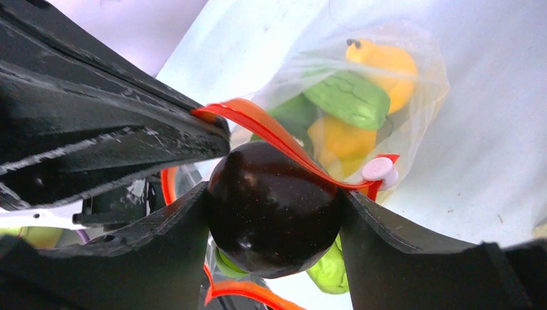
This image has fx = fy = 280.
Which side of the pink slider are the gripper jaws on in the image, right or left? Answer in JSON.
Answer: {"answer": "left"}
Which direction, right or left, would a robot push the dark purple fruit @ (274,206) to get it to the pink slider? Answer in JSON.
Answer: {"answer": "right"}
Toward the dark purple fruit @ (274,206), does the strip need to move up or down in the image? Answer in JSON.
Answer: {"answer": "down"}
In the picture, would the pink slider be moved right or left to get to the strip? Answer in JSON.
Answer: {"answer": "left"}
